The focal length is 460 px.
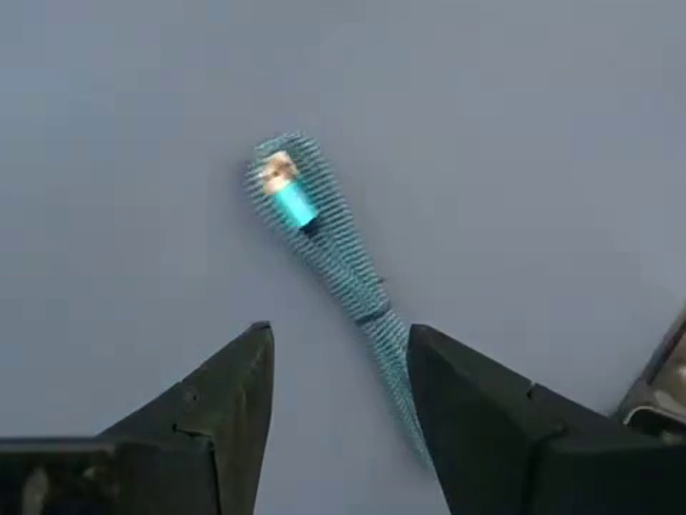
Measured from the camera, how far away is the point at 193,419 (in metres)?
0.060

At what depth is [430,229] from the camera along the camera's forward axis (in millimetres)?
218

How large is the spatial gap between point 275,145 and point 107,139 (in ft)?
0.196

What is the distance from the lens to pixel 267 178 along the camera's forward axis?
17.6cm

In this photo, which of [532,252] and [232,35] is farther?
[532,252]

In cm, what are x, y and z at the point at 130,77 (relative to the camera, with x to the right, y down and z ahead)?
(-7.2, -6.1, 15.2)

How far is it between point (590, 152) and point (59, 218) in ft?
0.873

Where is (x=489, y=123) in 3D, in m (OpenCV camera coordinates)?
(0.070, -0.065, 0.232)

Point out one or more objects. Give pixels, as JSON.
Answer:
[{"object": "teal braided cable", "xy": [333, 249]}]

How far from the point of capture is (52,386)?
144 millimetres

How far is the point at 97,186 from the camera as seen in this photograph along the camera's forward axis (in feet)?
0.487

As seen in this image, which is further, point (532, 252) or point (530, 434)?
point (532, 252)

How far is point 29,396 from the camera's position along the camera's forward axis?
0.141m

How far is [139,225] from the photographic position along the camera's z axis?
0.155 meters

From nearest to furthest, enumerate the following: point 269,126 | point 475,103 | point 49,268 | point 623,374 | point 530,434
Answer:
point 530,434, point 49,268, point 269,126, point 475,103, point 623,374

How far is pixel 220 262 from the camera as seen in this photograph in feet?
0.556

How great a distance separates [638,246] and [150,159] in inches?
11.09

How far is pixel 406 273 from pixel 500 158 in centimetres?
7.9
